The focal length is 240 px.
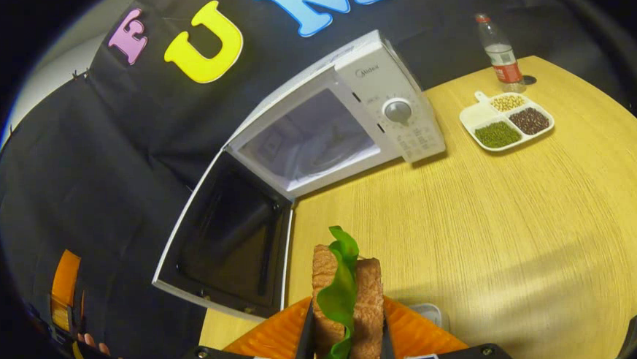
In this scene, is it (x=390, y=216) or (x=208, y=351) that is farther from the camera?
(x=390, y=216)

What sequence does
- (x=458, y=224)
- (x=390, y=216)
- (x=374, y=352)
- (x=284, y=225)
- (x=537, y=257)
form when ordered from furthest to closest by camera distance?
(x=284, y=225) → (x=390, y=216) → (x=458, y=224) → (x=537, y=257) → (x=374, y=352)

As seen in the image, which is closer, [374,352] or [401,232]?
[374,352]

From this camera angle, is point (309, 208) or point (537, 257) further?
point (309, 208)

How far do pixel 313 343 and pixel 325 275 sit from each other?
0.151ft

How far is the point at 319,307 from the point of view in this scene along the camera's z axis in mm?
113

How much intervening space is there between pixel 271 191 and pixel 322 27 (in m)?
0.537

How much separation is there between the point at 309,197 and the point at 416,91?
371 millimetres

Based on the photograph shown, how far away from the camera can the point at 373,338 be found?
3.67 inches

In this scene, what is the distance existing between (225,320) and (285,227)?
1.149 feet

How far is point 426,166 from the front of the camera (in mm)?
393

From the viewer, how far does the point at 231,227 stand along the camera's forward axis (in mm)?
399

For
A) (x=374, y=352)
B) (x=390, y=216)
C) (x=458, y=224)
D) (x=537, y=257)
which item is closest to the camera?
(x=374, y=352)

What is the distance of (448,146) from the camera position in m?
0.389

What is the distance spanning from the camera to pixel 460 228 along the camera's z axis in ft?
0.878

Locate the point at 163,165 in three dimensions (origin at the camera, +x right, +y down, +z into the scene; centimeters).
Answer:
(-75.9, -9.7, 95.4)

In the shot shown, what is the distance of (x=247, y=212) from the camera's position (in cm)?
45.5

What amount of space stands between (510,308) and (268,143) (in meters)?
0.555

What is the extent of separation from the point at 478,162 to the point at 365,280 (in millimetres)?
321

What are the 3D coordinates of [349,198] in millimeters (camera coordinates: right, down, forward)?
(64, 43, 467)

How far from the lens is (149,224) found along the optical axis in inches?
42.45

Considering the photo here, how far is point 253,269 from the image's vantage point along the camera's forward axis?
38.1 centimetres

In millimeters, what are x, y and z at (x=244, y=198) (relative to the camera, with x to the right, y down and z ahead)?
(-155, 42, 466)
